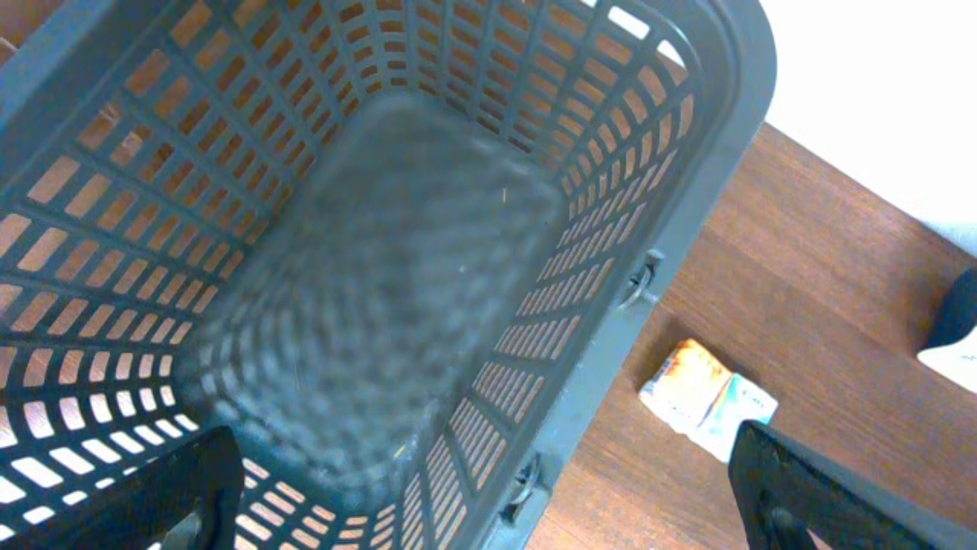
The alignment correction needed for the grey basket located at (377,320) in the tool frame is 10.6 cm to the left and 16.8 cm down.
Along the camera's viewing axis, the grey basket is 46.3 cm out.
